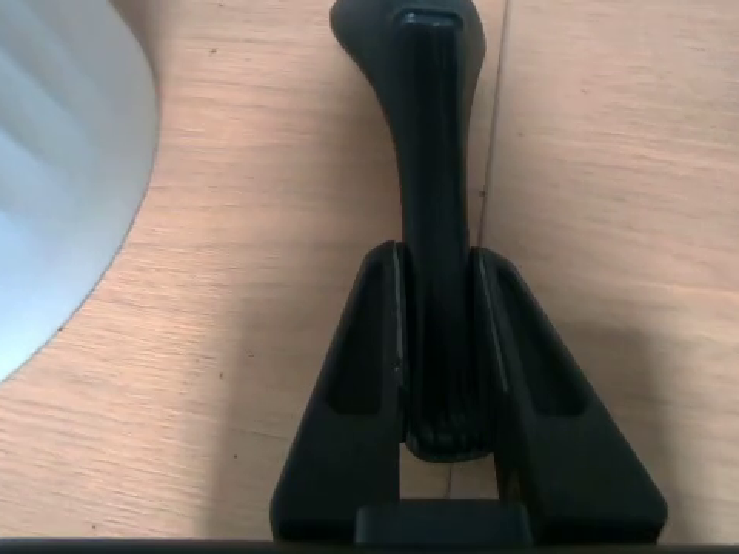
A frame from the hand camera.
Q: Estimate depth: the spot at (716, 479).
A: 131 mm
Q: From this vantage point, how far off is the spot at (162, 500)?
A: 147 mm
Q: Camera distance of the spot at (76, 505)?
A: 148 mm
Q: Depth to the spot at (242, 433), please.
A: 149 mm
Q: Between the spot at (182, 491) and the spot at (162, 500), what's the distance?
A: 6 mm
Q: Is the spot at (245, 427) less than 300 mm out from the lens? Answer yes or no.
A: Yes
